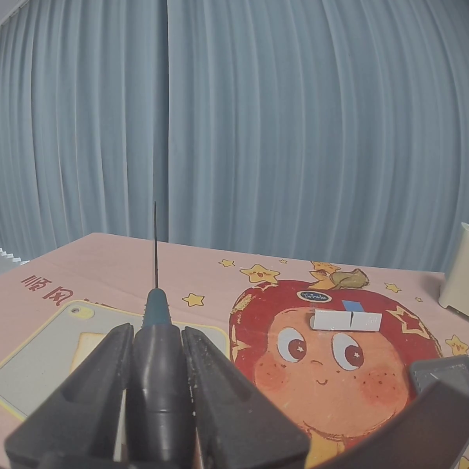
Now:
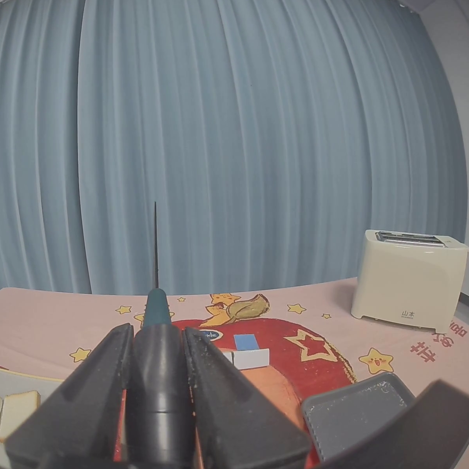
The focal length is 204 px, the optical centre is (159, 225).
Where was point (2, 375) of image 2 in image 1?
[110, 315]
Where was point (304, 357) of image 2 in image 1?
[404, 330]
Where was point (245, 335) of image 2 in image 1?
[351, 302]
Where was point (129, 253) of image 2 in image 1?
[213, 214]
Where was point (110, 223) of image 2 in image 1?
[197, 182]
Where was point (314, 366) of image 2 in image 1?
[412, 339]
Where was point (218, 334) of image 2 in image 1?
[327, 297]
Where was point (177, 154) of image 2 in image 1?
[273, 117]
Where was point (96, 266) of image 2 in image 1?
[177, 224]
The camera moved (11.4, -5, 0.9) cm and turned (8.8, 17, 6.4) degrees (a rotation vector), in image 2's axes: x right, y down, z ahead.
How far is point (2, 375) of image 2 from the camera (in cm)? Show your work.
Same point in image 1: (110, 315)
Lens distortion: too large to triangulate
Depth ~ 22.2 cm
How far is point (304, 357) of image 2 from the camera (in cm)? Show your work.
Same point in image 1: (404, 330)
Lens distortion: too large to triangulate
Depth ~ 23.9 cm
